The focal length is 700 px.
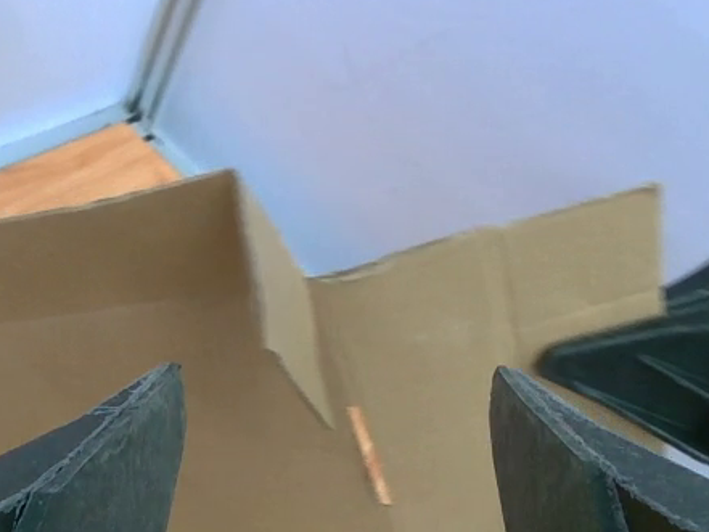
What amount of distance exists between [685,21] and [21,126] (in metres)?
0.605

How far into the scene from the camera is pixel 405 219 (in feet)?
2.384

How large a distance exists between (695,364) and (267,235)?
17.0cm

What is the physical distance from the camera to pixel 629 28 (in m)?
0.546

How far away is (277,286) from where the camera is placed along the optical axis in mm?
196

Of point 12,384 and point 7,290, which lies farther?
point 12,384

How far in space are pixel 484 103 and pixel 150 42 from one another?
1.238ft

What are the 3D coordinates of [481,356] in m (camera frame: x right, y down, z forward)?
(0.048, 0.034, 0.261)

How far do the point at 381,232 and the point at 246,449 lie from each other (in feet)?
1.601

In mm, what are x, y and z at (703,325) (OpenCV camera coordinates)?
(127, 22, 253)

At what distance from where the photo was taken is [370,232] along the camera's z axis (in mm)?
756

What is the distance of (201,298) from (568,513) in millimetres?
163

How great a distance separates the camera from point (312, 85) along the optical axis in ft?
2.340

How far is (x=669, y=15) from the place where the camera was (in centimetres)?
52.9

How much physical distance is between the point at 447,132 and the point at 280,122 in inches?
7.61

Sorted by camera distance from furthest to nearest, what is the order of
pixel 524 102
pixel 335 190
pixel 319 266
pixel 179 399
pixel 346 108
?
pixel 319 266 > pixel 335 190 > pixel 346 108 > pixel 524 102 > pixel 179 399

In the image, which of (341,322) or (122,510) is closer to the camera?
(122,510)

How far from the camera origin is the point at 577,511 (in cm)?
9.3

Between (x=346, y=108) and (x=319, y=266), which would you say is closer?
(x=346, y=108)

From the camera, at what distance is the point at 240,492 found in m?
0.295

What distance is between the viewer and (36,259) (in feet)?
0.720

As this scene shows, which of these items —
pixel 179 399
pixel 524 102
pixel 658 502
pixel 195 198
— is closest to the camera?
pixel 658 502

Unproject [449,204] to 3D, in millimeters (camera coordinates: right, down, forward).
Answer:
(93, -60, 695)
